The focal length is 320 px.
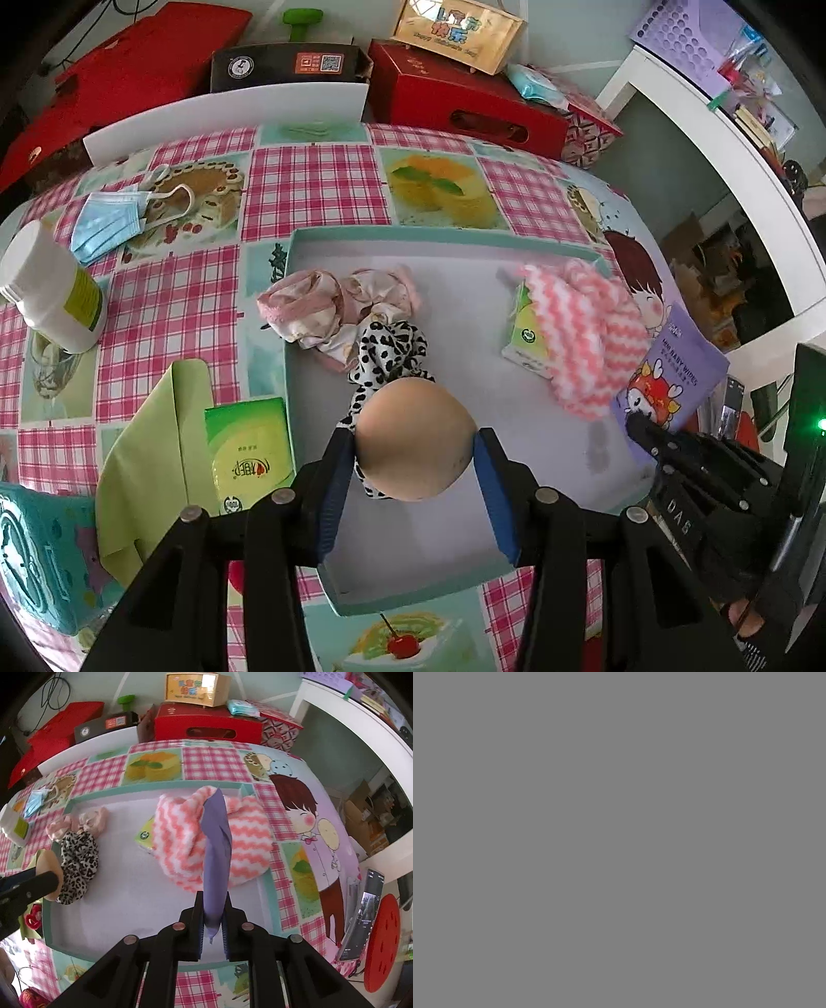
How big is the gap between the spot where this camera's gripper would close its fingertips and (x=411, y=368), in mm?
50

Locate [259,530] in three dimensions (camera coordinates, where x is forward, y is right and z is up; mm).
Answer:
(63, -37, -43)

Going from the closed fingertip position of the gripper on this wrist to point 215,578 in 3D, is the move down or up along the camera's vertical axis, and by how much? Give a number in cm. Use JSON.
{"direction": "down", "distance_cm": 2.1}

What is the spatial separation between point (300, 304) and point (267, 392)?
6.2 cm

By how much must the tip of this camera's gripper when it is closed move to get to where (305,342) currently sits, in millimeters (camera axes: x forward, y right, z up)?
(31, -56, 42)

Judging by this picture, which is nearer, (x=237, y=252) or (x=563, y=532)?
(x=563, y=532)

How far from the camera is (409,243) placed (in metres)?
0.23

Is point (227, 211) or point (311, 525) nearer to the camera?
point (311, 525)

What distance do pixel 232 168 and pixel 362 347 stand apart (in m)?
0.23

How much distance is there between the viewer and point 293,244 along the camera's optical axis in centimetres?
18.3

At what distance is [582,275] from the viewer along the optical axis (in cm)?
22.3

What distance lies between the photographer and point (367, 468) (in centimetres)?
11.7

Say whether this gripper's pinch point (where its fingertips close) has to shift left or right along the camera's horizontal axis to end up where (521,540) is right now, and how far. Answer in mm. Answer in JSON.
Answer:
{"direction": "right", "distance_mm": 28}

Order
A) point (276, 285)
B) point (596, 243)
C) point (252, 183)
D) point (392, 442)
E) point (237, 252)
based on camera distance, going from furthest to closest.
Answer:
point (596, 243), point (252, 183), point (237, 252), point (276, 285), point (392, 442)

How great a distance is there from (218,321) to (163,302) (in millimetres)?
53

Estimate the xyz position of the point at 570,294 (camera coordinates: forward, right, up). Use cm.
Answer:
(20.4, 11.4, 4.4)

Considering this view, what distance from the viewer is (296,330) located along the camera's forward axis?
156mm

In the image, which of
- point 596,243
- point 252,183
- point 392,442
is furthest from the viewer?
point 596,243

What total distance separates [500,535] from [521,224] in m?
0.30

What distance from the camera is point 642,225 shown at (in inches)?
15.79

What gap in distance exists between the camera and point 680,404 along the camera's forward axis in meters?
0.14

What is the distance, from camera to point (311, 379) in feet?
0.60

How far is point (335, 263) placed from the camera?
0.716 feet

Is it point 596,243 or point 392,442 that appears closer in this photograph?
point 392,442

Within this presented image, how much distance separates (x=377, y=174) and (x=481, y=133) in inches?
10.57

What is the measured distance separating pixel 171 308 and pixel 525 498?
0.777ft

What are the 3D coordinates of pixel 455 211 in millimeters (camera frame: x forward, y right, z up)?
(273, 41, 135)
